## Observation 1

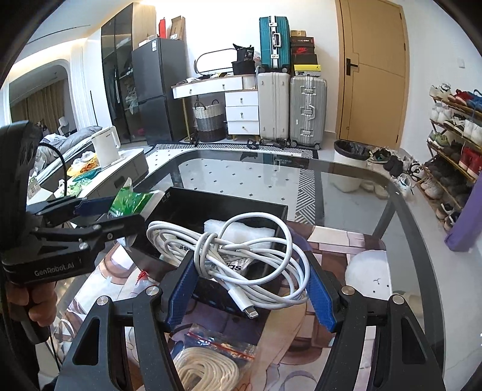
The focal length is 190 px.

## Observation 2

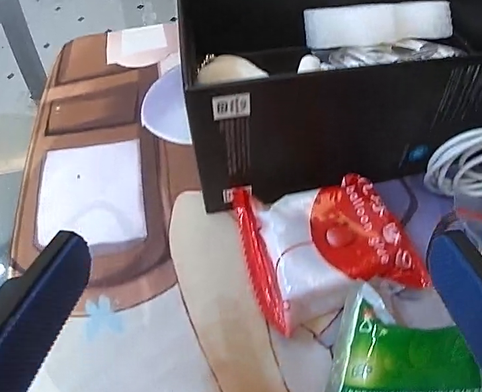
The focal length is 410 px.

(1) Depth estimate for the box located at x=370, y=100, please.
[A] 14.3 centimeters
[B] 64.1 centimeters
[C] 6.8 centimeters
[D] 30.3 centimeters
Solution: [A] 14.3 centimeters
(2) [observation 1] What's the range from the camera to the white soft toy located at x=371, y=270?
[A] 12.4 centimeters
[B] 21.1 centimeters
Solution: [B] 21.1 centimeters
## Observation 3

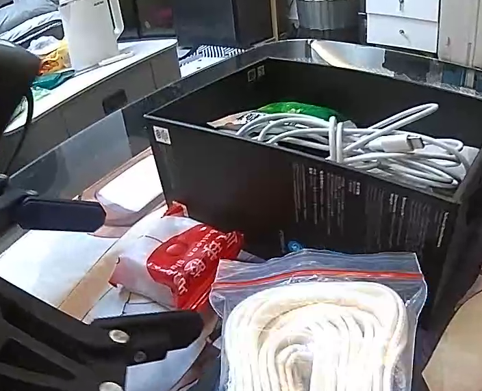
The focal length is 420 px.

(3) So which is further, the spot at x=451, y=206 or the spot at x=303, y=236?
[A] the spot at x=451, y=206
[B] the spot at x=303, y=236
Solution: [B] the spot at x=303, y=236
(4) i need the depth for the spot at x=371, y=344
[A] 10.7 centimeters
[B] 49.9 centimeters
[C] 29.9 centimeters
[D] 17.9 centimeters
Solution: [A] 10.7 centimeters
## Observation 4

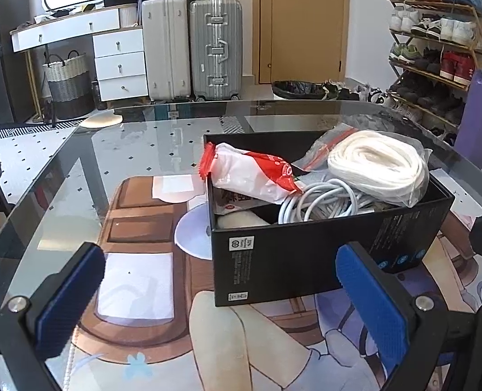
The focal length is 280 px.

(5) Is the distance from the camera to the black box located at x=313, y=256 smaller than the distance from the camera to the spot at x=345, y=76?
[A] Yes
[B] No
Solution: [A] Yes
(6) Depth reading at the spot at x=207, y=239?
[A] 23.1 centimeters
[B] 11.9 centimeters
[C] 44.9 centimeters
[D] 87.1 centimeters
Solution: [A] 23.1 centimeters
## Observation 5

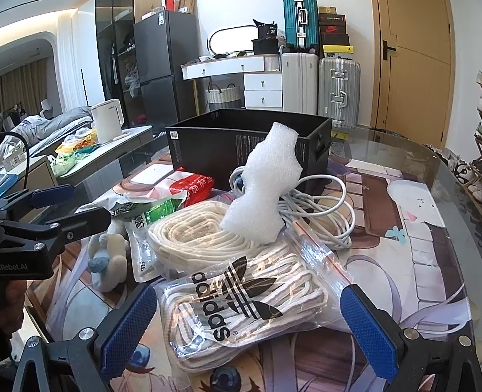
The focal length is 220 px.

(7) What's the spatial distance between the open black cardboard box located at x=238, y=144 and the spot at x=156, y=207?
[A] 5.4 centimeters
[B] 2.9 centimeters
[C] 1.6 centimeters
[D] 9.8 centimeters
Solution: [D] 9.8 centimeters
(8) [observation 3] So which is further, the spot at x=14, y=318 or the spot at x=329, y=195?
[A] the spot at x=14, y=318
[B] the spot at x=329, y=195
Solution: [B] the spot at x=329, y=195
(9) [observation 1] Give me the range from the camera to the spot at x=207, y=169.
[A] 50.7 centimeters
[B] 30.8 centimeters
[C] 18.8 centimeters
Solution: [A] 50.7 centimeters
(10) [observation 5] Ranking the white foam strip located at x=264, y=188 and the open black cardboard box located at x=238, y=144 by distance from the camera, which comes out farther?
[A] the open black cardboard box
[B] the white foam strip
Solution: [A] the open black cardboard box
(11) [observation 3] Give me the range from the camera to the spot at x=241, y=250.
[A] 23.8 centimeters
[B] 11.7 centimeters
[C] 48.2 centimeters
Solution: [A] 23.8 centimeters
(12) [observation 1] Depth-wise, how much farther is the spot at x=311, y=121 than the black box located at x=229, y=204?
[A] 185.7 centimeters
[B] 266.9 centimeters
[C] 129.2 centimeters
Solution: [C] 129.2 centimeters
